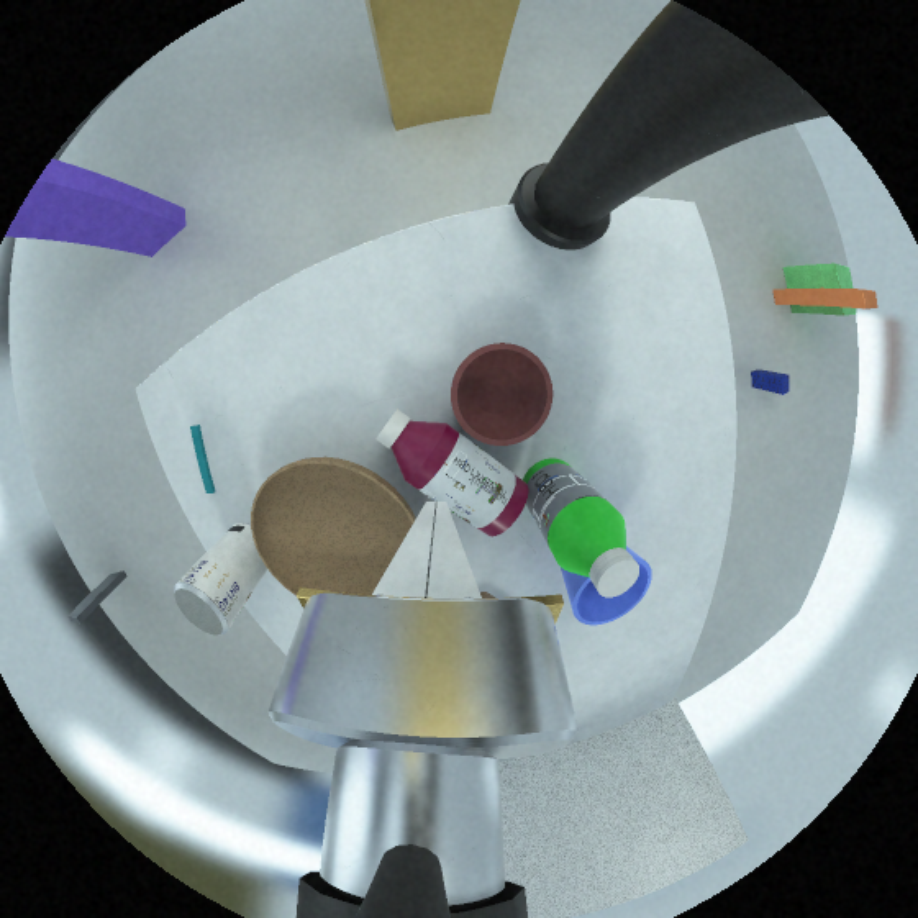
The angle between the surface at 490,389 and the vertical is 90°.
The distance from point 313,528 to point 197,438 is 17cm.
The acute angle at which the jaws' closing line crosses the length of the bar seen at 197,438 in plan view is 88°.
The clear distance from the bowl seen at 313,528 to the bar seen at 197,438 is 8cm.
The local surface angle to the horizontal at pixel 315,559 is 28°.
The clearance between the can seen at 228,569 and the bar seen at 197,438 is 4cm.
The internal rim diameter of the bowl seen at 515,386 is 7cm.
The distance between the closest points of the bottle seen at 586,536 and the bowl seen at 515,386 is 4cm.
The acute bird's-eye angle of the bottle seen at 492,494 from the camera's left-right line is 38°.
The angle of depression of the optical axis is 71°.
